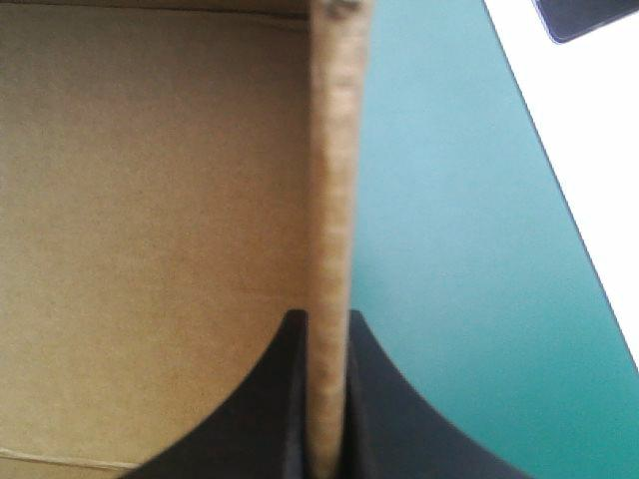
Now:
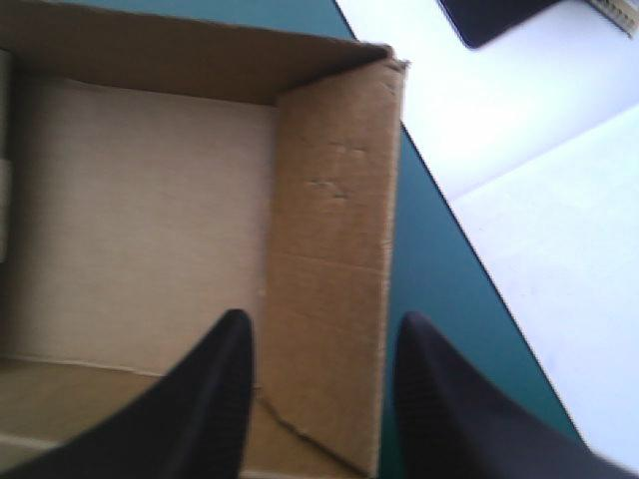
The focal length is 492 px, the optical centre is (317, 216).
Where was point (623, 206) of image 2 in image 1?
out of view
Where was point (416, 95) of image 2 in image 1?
hidden
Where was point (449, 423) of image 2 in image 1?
on the gripper
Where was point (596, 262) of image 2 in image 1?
out of view
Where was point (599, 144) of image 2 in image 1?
out of view
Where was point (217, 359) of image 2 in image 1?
on the gripper
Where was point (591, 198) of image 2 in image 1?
out of view
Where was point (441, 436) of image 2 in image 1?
on the gripper
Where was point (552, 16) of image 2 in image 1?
out of view
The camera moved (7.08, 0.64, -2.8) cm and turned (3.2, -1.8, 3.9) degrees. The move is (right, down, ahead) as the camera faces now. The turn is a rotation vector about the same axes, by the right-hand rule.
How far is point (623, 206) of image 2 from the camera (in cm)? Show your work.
Match in image 1: out of view, so can't triangulate
Estimated depth: about 39.8 cm
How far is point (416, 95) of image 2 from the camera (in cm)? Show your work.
Match in image 1: hidden, so can't triangulate
Estimated depth: about 42.5 cm
